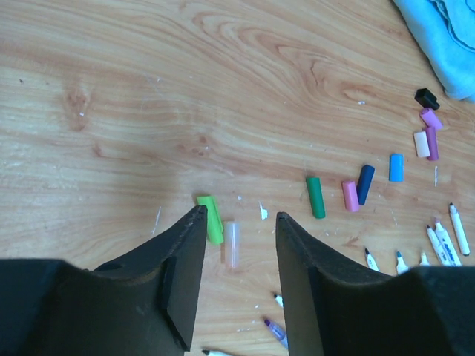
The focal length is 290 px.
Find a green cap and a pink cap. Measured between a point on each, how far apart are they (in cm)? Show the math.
Green cap: at (215, 225), depth ≈ 23.5 cm
Pink cap: at (349, 185), depth ≈ 29.0 cm
Difference in the image plane ≈ 13.3 cm
Depth difference = 29.0 - 23.5 = 5.5 cm
Distance = sqrt(difference in the image plane^2 + depth difference^2) = sqrt(13.3^2 + 5.5^2) = 14.4 cm
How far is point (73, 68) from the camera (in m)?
0.194
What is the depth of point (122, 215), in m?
0.213
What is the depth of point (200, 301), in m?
0.242
